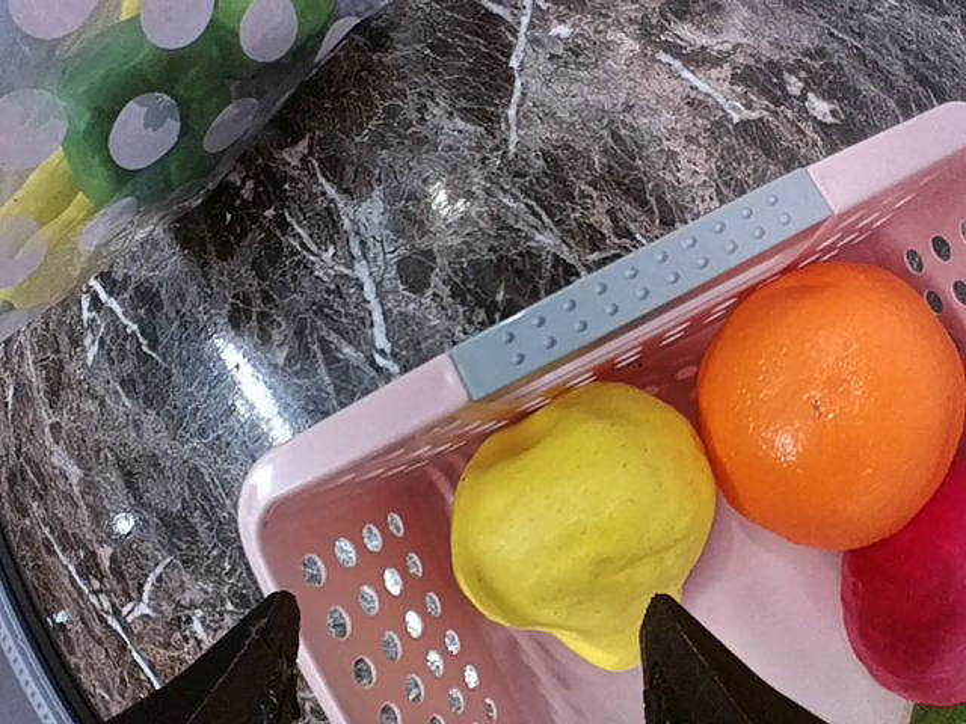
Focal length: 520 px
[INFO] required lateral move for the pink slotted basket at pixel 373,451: left
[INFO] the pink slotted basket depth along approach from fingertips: 0.021 m
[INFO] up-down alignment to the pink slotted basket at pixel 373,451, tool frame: up by 0.028 m
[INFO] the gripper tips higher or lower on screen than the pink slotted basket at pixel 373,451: lower
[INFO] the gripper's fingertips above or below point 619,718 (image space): above
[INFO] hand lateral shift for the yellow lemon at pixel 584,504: right by 0.024 m
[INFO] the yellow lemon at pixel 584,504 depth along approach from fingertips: 0.020 m
